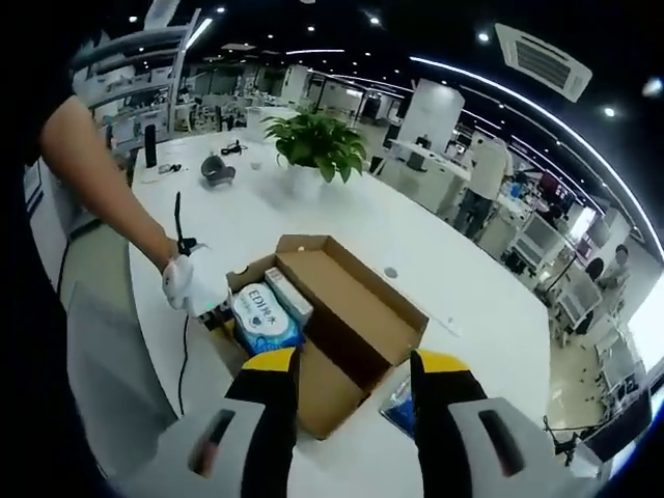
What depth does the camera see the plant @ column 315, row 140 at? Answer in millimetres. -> Roughly 638 millimetres from the viewpoint.
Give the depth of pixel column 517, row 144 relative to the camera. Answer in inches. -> It's 154.3 inches away.
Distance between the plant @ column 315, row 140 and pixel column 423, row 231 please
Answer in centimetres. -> Approximately 54.2 centimetres.
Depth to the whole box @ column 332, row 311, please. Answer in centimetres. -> Its depth is about 33.7 centimetres.
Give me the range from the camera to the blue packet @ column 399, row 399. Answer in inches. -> It's roughly 11.8 inches from the lens.
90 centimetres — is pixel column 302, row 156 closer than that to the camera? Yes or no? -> Yes
